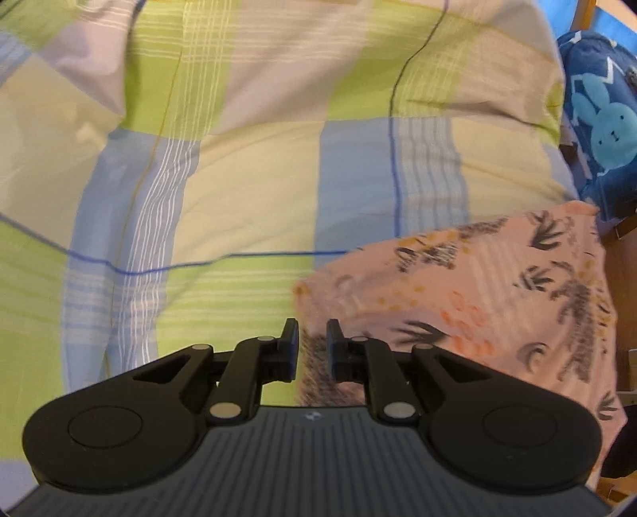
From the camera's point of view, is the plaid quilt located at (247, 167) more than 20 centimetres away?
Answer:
yes
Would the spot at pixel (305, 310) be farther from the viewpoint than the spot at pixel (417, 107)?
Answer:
no
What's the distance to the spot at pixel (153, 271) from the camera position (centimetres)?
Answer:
27.1 centimetres
